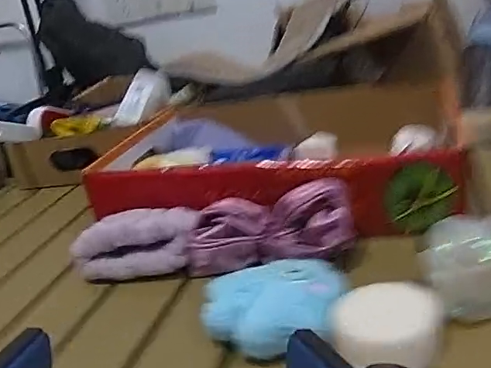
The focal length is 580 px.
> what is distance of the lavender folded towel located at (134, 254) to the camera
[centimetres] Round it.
44 centimetres
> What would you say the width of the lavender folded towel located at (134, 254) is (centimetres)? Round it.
5 centimetres
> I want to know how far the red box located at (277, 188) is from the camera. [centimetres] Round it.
43 centimetres
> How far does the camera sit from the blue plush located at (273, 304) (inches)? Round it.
13 inches
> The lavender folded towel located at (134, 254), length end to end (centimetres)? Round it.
10 centimetres
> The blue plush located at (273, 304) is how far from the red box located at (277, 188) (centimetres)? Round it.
13 centimetres
